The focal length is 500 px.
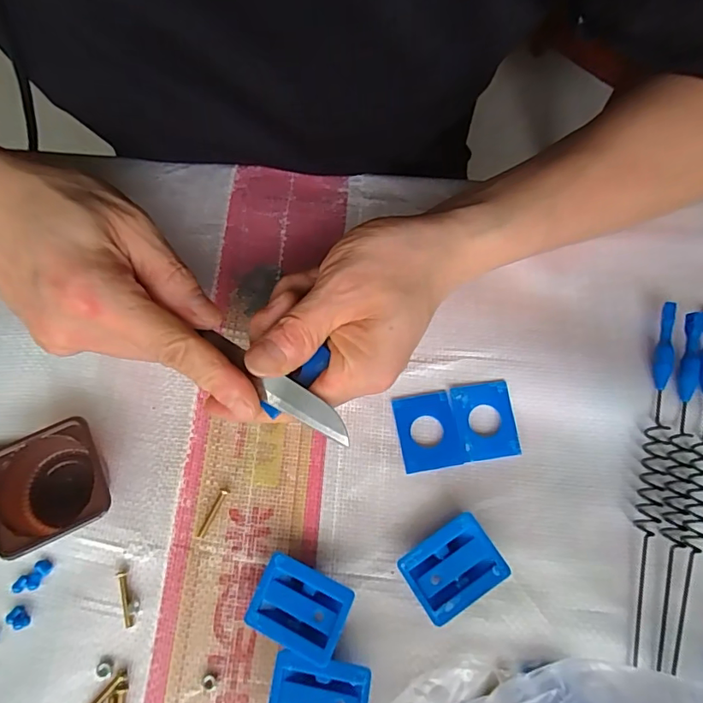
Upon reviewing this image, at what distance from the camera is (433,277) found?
232 millimetres

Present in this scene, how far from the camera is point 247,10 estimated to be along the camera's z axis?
207 millimetres

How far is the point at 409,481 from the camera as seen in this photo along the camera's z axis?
267 millimetres

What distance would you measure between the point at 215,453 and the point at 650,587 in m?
0.232

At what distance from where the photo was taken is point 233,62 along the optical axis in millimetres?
233

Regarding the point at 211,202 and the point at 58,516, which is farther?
the point at 211,202

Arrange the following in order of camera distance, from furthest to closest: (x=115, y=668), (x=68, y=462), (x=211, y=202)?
(x=211, y=202) > (x=68, y=462) > (x=115, y=668)

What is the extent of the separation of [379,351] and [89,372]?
17.3cm

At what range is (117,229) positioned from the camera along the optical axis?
0.729ft

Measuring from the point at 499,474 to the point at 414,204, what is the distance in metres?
0.173

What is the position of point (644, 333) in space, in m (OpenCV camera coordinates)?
(0.171, -0.010, 0.293)

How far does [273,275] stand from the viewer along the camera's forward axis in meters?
0.304

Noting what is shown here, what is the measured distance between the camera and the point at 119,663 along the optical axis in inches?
9.44

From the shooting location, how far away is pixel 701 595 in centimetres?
24.7

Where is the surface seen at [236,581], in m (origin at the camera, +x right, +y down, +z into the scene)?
(-0.057, 0.115, 0.250)

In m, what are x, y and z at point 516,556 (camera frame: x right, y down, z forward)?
(0.084, 0.104, 0.255)

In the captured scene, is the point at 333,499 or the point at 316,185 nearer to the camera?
the point at 333,499

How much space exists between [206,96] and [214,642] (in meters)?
0.273

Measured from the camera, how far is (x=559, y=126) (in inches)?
52.41

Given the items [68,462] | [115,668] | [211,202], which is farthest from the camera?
[211,202]

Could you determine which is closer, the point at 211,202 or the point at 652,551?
the point at 652,551

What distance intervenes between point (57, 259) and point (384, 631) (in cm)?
22.4

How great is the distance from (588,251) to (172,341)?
0.813ft
